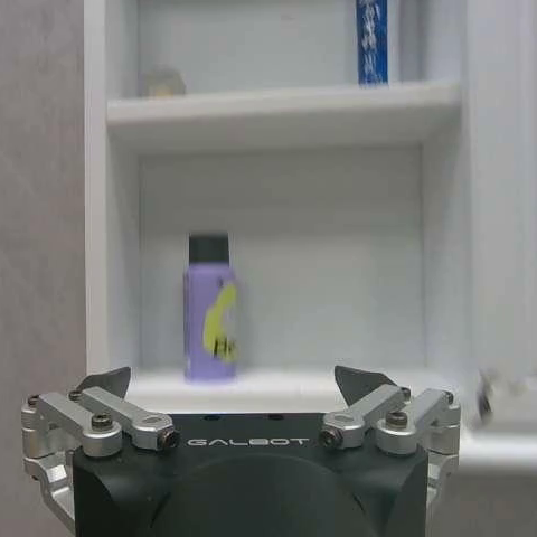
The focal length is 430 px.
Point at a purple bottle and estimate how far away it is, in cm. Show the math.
Pixel: (210, 282)
Opposite edges: (210, 234), (210, 379)
Size in the image = 379 - 234 = 145 px
Real size ≈ 10.8 cm
Depth = focal length × real size / size in the image = 430 × 10.8 / 145 = 32.0 cm
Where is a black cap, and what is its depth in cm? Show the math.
Pixel: (207, 246)
Opposite edges: (189, 248), (228, 248)
Size in the image = 228 - 189 = 39 px
Real size ≈ 2.9 cm
Depth = focal length × real size / size in the image = 430 × 2.9 / 39 = 32.0 cm
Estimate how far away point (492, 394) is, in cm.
26.3
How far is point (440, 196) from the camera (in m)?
0.33
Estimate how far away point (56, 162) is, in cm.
40.1
